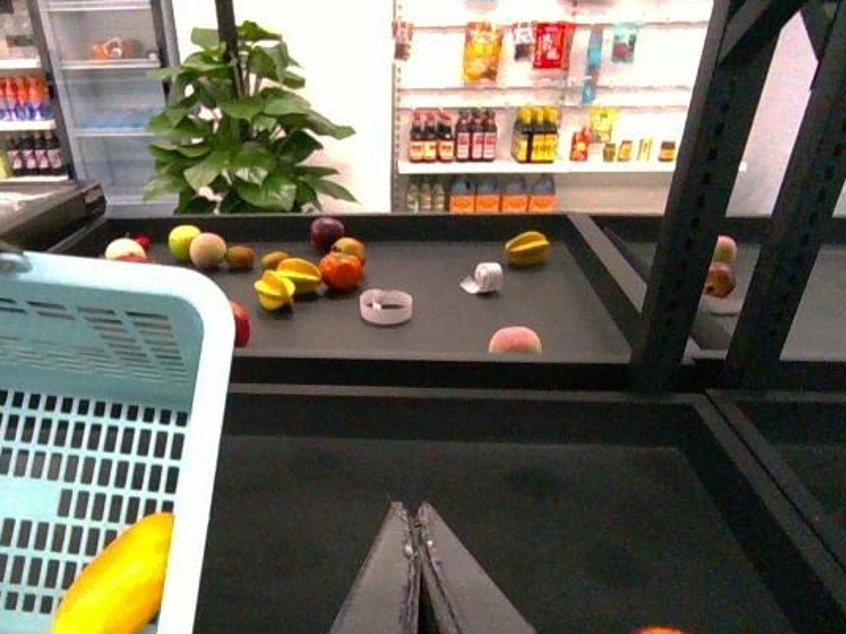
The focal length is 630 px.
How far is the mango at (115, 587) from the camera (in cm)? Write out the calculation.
Physical span ≈ 5.9 cm
Edges: (90, 562), (149, 621)
Span in pixels = √((149 − 90)² + (621 − 562)²) = 83 px
Depth = focal length × physical span / span in pixels = 630 × 5.9 / 83 = 44.8 cm
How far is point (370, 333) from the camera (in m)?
1.093
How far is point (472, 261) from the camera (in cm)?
137.9
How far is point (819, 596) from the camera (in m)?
0.544
